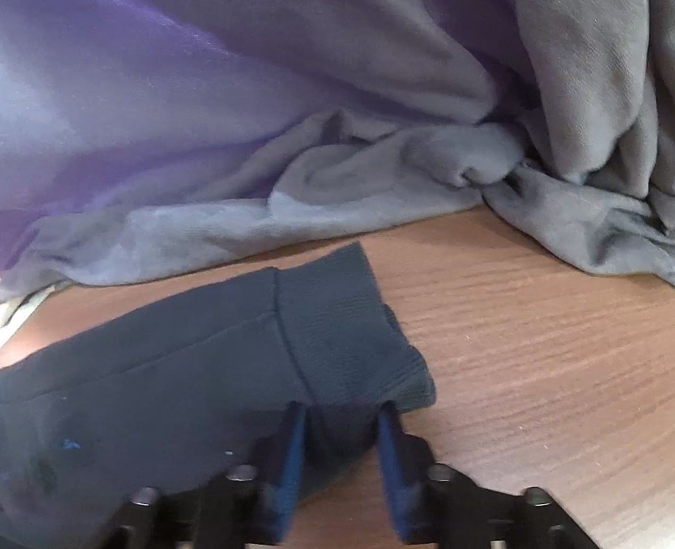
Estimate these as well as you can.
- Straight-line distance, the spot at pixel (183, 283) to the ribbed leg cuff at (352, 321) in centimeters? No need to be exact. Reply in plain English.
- About 13cm.
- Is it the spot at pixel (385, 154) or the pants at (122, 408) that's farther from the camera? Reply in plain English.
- Looks like the spot at pixel (385, 154).
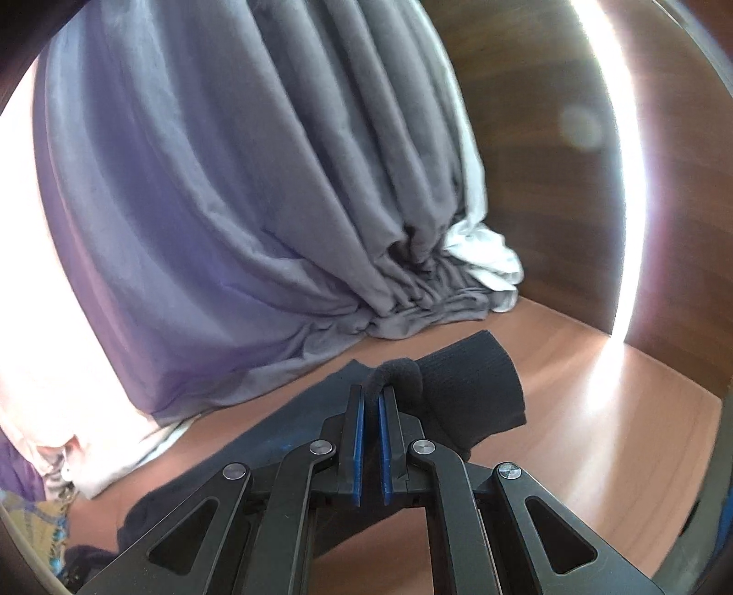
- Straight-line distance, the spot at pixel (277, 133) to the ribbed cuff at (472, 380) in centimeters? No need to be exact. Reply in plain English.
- About 36cm.
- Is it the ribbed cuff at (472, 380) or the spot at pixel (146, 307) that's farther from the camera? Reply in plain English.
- Looks like the spot at pixel (146, 307).
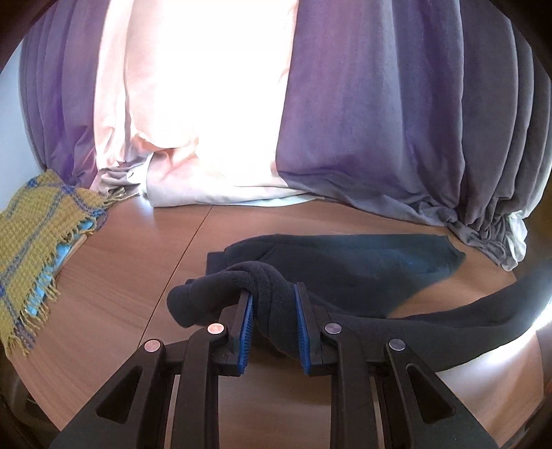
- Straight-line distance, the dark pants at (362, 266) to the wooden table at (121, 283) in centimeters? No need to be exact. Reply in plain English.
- About 41cm.
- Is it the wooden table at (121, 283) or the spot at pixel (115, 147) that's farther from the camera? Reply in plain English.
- Looks like the spot at pixel (115, 147).
